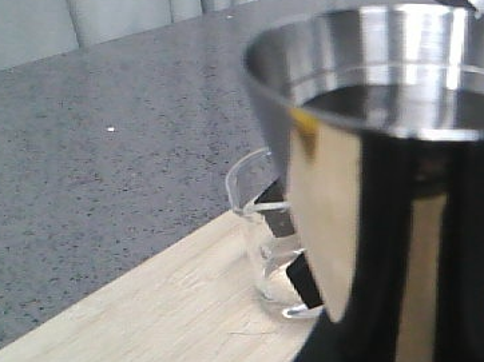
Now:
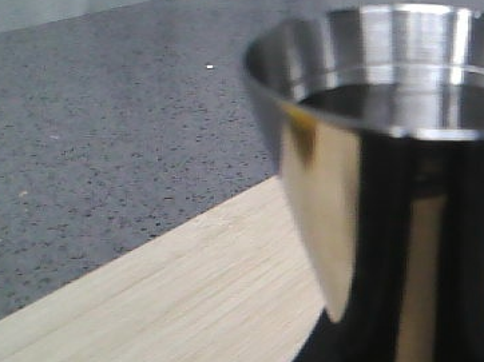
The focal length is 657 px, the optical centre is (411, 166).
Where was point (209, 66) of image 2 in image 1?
[110, 128]
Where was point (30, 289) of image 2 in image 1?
out of view
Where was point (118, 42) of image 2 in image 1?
[21, 104]
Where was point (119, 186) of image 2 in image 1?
[8, 269]
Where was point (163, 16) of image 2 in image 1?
[70, 72]
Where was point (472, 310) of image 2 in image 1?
on the gripper
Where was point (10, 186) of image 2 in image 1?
out of view
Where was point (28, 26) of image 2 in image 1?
out of view
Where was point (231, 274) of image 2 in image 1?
out of view
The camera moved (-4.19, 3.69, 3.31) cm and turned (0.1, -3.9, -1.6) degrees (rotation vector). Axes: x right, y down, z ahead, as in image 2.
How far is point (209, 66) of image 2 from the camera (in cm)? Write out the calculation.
Match in image 1: (110, 128)
Lens distortion: small
Without the rotation = (110, 128) rotated by (-0.1, 3.9, 1.6) degrees = (164, 123)
Disparity in y = 123 - 66 = 57 px
Pixels from centre = 123 - 166 = -43 px
Depth = (focal length × move down - pixels from centre × move ahead) / disparity = (657 × 3.69 - (-43) × 3.31) / 57 = (2424.33 - (-142.33)) / 57 = 2566.66 / 57 = 45.0 cm
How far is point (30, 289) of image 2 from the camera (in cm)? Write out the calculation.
Match in image 1: out of view, so can't triangulate
Estimated depth ≈ 24.2 cm
